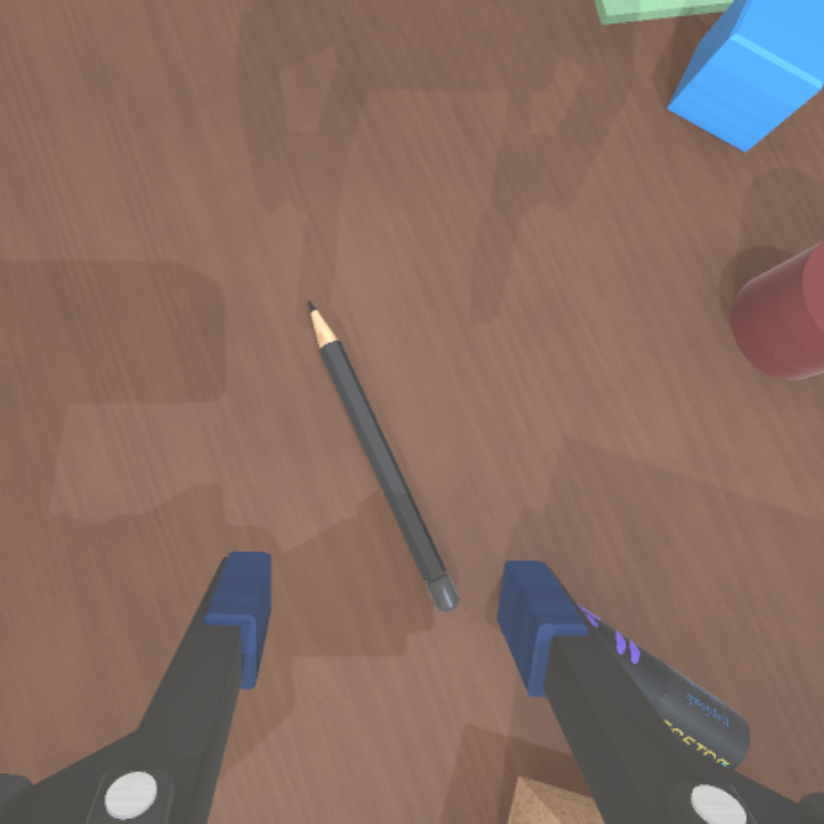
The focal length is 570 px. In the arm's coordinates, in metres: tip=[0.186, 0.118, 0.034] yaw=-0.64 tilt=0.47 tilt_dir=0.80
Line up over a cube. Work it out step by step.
Cube: at (759, 65)
Where the gripper would land: (355, 565)
Error right in the image ~ 0.113 m
Error up in the image ~ 0.149 m
Image right, in the arm's axes = (cos(yaw), sin(yaw)) = (cos(-0.64), sin(-0.64)) = (0.802, -0.597)
Image up, in the arm's axes = (-sin(yaw), cos(yaw)) = (0.597, 0.802)
Move = error right * image right + error up * image up = 0.113 * (0.802, -0.597) + 0.149 * (0.597, 0.802) = (0.180, 0.052) m
New position = tip + move = (0.186, 0.118) + (0.180, 0.052) = (0.366, 0.170) m
Length of the move = sqrt(0.180**2 + 0.052**2) = 0.187 m
Lined up before the move (within 0.02 m)? 0.187 >= 0.02, so no
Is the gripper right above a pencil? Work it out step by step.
Pencil: at (384, 467)
Where the gripper would land: (355, 565)
Error right in the image ~ 0.007 m
Error up in the image ~ 0.028 m
Image right, in the arm's axes = (cos(yaw), sin(yaw)) = (cos(-0.64), sin(-0.64)) = (0.802, -0.597)
Image up, in the arm's axes = (-sin(yaw), cos(yaw)) = (0.597, 0.802)
Move = error right * image right + error up * image up = 0.007 * (0.802, -0.597) + 0.028 * (0.597, 0.802) = (0.022, 0.018) m
New position = tip + move = (0.186, 0.118) + (0.022, 0.018) = (0.208, 0.136) m
Length of the move = sqrt(0.022**2 + 0.018**2) = 0.028 m
Lined up (within 0.02 m)? 0.028 >= 0.02, so no
